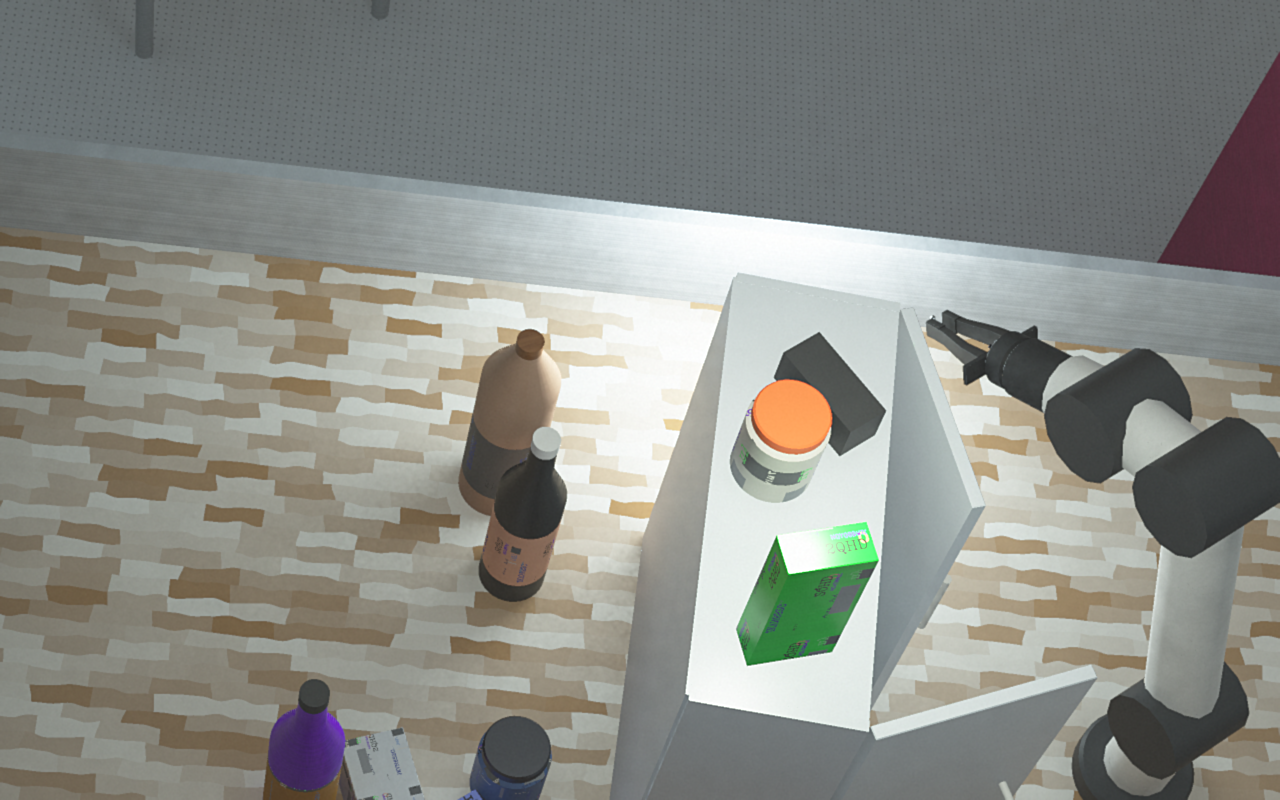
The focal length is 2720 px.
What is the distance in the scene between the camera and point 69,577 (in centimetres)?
299.5

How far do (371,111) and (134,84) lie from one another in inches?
14.34

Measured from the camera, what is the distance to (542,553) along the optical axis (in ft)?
9.790

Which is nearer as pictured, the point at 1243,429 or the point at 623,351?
the point at 1243,429

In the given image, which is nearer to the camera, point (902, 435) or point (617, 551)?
point (902, 435)

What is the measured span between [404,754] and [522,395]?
1.315ft

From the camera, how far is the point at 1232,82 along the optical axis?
454.6 cm

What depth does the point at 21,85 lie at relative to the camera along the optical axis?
13.584 feet

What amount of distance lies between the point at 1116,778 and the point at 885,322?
671mm

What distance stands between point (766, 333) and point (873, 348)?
0.351 ft

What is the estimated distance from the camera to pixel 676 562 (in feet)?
8.929

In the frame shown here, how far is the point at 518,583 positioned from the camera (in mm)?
3030

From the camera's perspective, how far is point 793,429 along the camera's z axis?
2477 mm

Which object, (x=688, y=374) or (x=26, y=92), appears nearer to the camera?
(x=688, y=374)

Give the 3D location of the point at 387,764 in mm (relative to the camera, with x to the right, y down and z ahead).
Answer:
(-266, 383, 2860)

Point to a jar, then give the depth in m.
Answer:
(511, 760), 2.854 m

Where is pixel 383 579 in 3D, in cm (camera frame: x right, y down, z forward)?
(-28.8, 20.2, 305.7)

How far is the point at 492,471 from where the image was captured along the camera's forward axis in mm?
3037

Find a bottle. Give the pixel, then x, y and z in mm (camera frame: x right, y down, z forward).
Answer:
(305,749), at (-332, 347, 2700)
